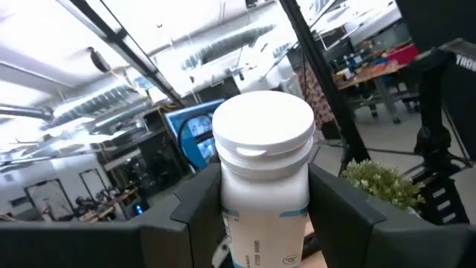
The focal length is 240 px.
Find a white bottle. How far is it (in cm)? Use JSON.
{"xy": [263, 119], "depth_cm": 8.9}
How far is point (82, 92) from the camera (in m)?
4.342
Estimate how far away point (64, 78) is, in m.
3.798
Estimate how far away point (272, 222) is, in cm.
9.1
